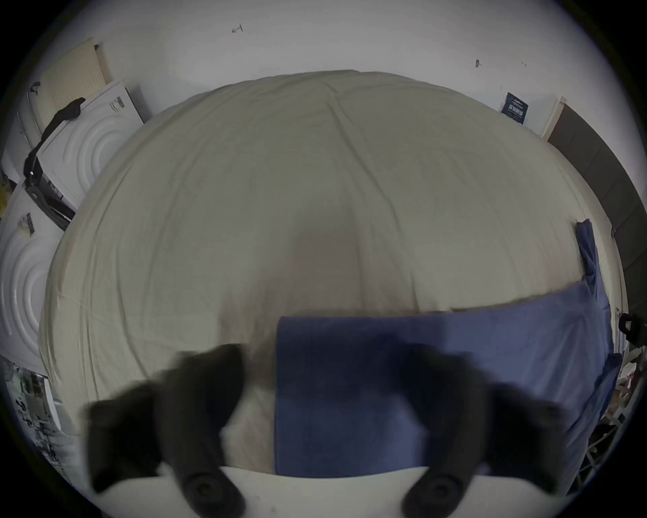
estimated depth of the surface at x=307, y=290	96 millimeters
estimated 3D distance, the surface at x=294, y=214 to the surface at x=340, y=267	44 millimeters
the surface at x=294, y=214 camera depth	116 millimeters
